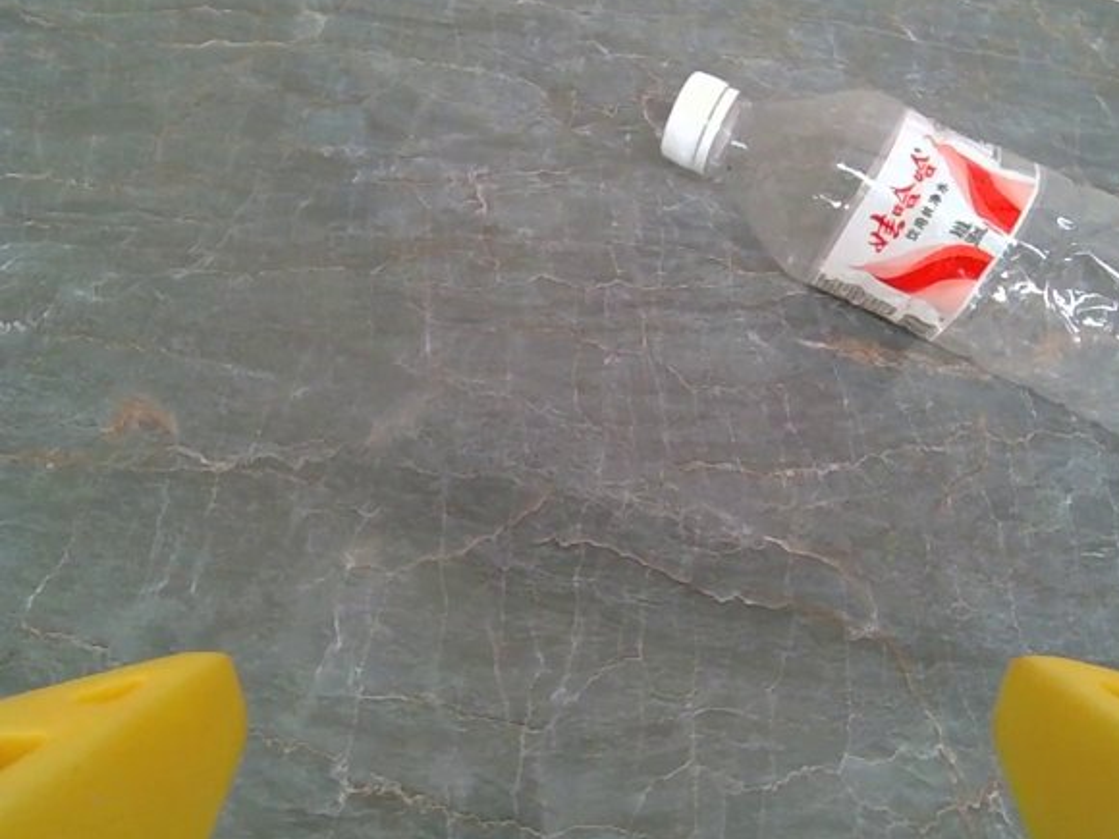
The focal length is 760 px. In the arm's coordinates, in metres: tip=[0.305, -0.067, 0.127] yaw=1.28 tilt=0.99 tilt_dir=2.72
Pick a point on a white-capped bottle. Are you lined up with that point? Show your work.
White-capped bottle: at (948, 240)
Spot straight below the gripper: (536, 776)
Error right in the picture ≈ 0.117 m
Error up in the picture ≈ 0.149 m
Picture right, in the arm's axes = (cos(yaw), sin(yaw)) = (cos(1.28), sin(1.28)) = (0.287, 0.958)
Picture up, in the arm's axes = (-sin(yaw), cos(yaw)) = (-0.958, 0.287)
Move = error right × picture right + error up × picture up = 0.117 × (0.287, 0.958) + 0.149 × (-0.958, 0.287) = (-0.109, 0.155) m
Goal = tip + move = (0.305, -0.067) + (-0.109, 0.155) = (0.196, 0.088) m
Distance to move = √((-0.109)² + 0.155²) = 0.189 m
Lined up (within 0.02 m)? 0.189 ≥ 0.02, so no
